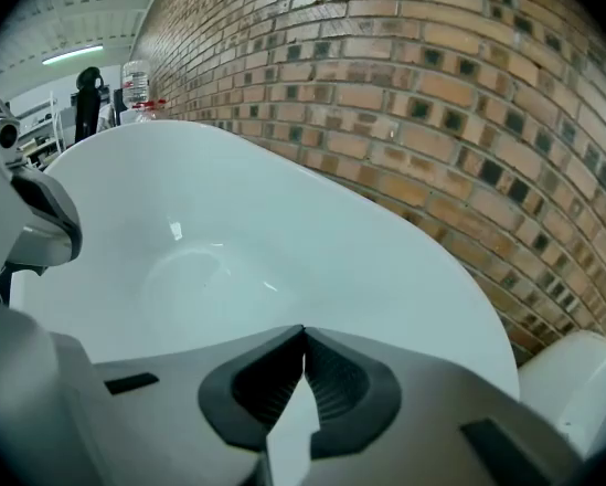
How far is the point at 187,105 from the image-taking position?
0.689m

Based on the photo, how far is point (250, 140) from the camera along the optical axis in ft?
1.785

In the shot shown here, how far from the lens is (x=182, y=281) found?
56.2cm

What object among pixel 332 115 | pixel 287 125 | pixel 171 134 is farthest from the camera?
pixel 171 134

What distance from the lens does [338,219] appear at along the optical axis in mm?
402

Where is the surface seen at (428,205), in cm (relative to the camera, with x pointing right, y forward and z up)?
(28.0, 31.7, 8.3)

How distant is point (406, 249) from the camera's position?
31.7cm

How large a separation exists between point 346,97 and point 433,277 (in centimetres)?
43.7

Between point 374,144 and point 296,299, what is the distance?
496 mm

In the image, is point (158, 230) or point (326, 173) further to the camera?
point (158, 230)

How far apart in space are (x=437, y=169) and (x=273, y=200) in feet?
1.431

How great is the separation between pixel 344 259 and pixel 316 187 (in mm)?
199

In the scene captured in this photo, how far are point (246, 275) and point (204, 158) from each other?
0.497 m

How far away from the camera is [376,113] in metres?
0.291

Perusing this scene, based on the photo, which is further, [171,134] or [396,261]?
[171,134]

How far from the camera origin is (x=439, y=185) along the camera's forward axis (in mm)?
284

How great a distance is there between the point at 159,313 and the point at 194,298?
15.4 cm

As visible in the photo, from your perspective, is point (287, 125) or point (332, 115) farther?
point (287, 125)

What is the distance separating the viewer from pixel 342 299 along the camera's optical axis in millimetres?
463

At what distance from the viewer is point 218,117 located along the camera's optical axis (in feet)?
1.924

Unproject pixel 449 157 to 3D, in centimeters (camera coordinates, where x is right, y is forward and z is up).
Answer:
(29.3, 24.7, 17.1)

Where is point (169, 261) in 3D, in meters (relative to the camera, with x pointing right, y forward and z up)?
(-0.568, 0.598, -0.077)

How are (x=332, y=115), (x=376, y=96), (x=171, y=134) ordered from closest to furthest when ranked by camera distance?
1. (x=376, y=96)
2. (x=332, y=115)
3. (x=171, y=134)
